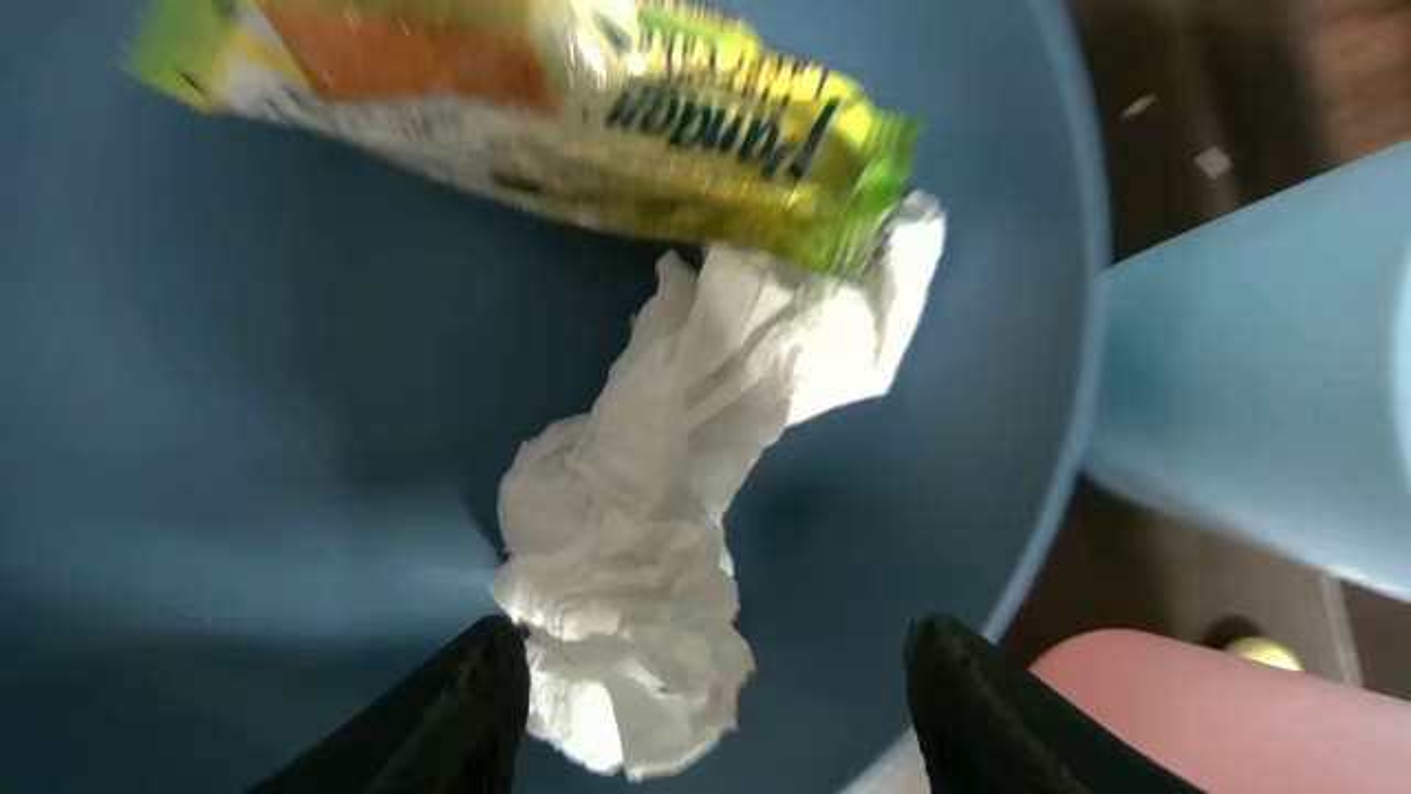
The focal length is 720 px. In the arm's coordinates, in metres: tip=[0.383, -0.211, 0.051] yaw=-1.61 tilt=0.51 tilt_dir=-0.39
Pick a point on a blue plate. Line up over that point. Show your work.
Blue plate: at (300, 331)
Going straight down, the gripper lands at: (681, 611)
Offset right in the picture ≈ -0.070 m
Offset up in the picture ≈ 0.047 m
Picture right, in the arm's axes = (cos(yaw), sin(yaw)) = (cos(-1.61), sin(-1.61)) = (-0.039, -0.999)
Picture up, in the arm's axes = (-sin(yaw), cos(yaw)) = (0.999, -0.039)
Move = offset right × picture right + offset up × picture up = -0.070 × (-0.039, -0.999) + 0.047 × (0.999, -0.039) = (0.050, 0.068) m
New position = tip + move = (0.383, -0.211) + (0.050, 0.068) = (0.433, -0.143) m
Distance to move = √(0.050² + 0.068²) = 0.084 m
Already lined up (within 0.02 m)? 0.084 ≥ 0.02, so no
